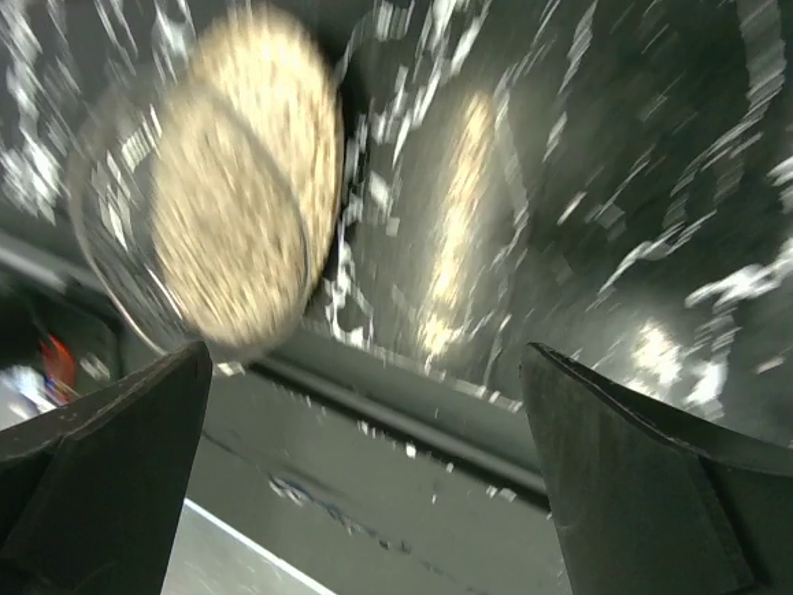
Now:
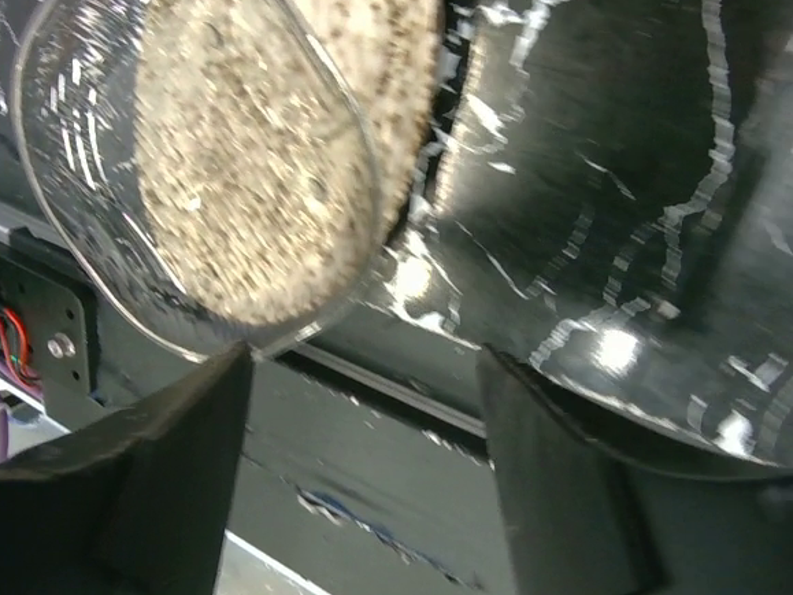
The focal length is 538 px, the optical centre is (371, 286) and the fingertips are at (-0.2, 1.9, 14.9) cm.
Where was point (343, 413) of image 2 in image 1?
[302, 413]
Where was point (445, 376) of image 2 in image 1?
[374, 380]
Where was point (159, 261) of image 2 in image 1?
[169, 298]
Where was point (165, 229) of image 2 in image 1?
[173, 275]
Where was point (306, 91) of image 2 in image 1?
[264, 179]
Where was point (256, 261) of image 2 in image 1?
[235, 294]
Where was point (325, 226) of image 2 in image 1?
[279, 268]
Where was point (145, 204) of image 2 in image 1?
[160, 257]
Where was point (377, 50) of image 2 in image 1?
[307, 152]
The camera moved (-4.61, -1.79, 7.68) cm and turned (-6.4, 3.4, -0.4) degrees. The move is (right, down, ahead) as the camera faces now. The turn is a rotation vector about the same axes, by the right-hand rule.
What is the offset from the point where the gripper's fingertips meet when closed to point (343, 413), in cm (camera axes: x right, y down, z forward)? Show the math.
In image 1: (302, 413)
Lens distortion: small
Without the rotation = (302, 413) rotated by (6.4, -3.4, 0.4) degrees = (270, 351)
Disparity in x = 270 − 343 = -73 px
Pixels from centre = 270 − 371 = -101 px
Depth = (focal length × move right − pixels from centre × move ahead) / disparity = (538 × (-4.61) − (-101) × 7.68) / (-73) = (-2480.18 − (-775.68)) / (-73) = -1704.5 / (-73) = 23.3 cm
Right of the camera = (x − centre x) × depth / focal length = (343 − 371) × 23.3 / 538 = -1.2 cm
Down from the camera = (y − centre y) × depth / focal length = (413 − 286) × 23.3 / 538 = 5.5 cm
Offset = (right, down, depth) − fingertips = (-1.2, 5.5, 23.3) − (-0.2, 1.9, 14.9) = (-1.0, 3.6, 8.4) cm
Would the fingertips close on that exact spot? no
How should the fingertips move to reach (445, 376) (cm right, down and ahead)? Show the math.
In image 1: (374, 380)
Lens distortion: small
Without the rotation = (374, 380) rotated by (6.4, -3.4, 0.4) degrees = (342, 319)
Disparity in x = 342 − 445 = -103 px
Pixels from centre = 342 − 371 = -29 px
Depth = (focal length × move right − pixels from centre × move ahead) / disparity = (538 × (-4.61) − (-29) × 7.68) / (-103) = (-2480.18 − (-222.72)) / (-103) = -2257.46 / (-103) = 21.9 cm
Right of the camera = (x − centre x) × depth / focal length = (445 − 371) × 21.9 / 538 = 3.0 cm
Down from the camera = (y − centre y) × depth / focal length = (376 − 286) × 21.9 / 538 = 3.7 cm
Offset = (right, down, depth) − fingertips = (3.0, 3.7, 21.9) − (-0.2, 1.9, 14.9) = (3.2, 1.8, 7.0) cm
Would the fingertips close on that exact spot? no
